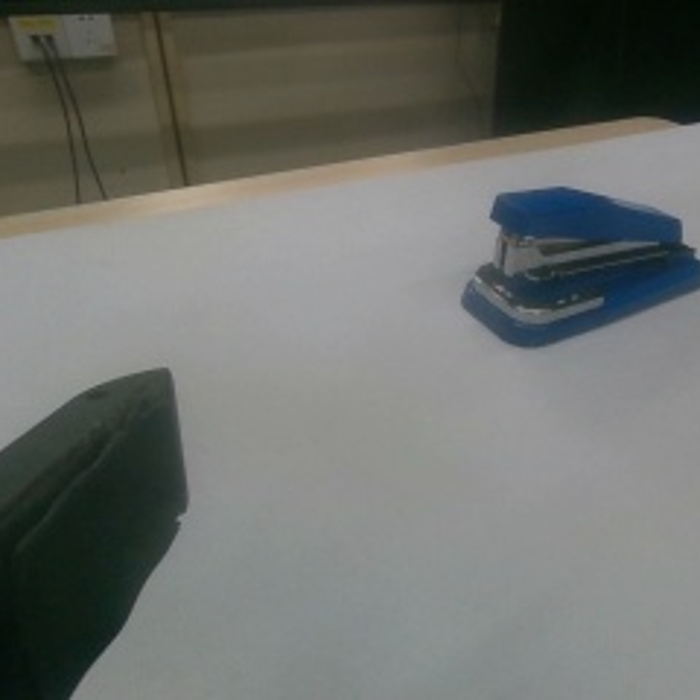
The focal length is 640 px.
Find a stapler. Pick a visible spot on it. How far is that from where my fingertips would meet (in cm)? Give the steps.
Where the fingertips would meet: pixel (474, 392), depth ≈ 11.4 cm
Stapler: pixel (593, 258), depth ≈ 31.2 cm
Forward = object depth − fingertip depth = 31.2 − 11.4 = 19.8 cm
Right of the fingertips ≈ 7.6 cm
Down from the fingertips ≈ -5.3 cm
Total distance = √(forward² + right² + down²) = √(19.8² + 7.6² + (-5.3)²) = 21.9 cm
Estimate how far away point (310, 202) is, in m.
0.422
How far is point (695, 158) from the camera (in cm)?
51.9
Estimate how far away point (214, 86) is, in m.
1.413
